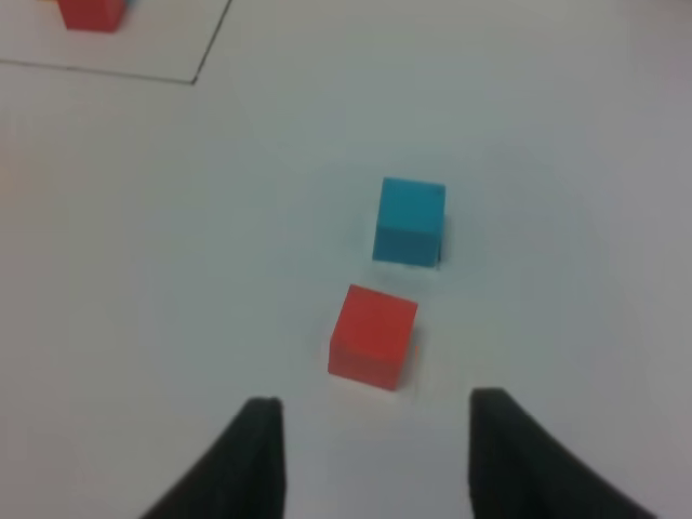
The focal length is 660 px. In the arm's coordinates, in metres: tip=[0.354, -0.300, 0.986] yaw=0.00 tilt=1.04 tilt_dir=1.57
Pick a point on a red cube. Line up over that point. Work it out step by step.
Red cube: pixel (374, 335)
Where the gripper would land: below the picture
Error right in the picture ≈ 0.022 m
Error up in the picture ≈ 0.133 m
Picture right, in the arm's axes = (cos(yaw), sin(yaw)) = (cos(0.00), sin(0.00)) = (1.000, 0.000)
Picture up, in the arm's axes = (-sin(yaw), cos(yaw)) = (0.000, 1.000)
Move = error right · picture right + error up · picture up = 0.022 · (1.000, 0.000) + 0.133 · (0.000, 1.000) = (0.022, 0.133) m
Goal = tip + move = (0.354, -0.300) + (0.022, 0.133) = (0.376, -0.167) m
Distance to move = √(0.022² + 0.133²) = 0.135 m
Lined up before moving (within 0.02 m)? 0.135 ≥ 0.02, so no
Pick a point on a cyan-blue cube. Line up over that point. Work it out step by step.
Cyan-blue cube: pixel (411, 222)
Where the gripper would land: below the picture
Error right in the picture ≈ 0.047 m
Error up in the picture ≈ 0.211 m
Picture right, in the arm's axes = (cos(yaw), sin(yaw)) = (cos(0.00), sin(0.00)) = (1.000, 0.000)
Picture up, in the arm's axes = (-sin(yaw), cos(yaw)) = (0.000, 1.000)
Move = error right · picture right + error up · picture up = 0.047 · (1.000, 0.000) + 0.211 · (0.000, 1.000) = (0.047, 0.211) m
Goal = tip + move = (0.354, -0.300) + (0.047, 0.211) = (0.401, -0.089) m
Distance to move = √(0.047² + 0.211²) = 0.216 m
Lined up before moving (within 0.02 m)? 0.216 ≥ 0.02, so no
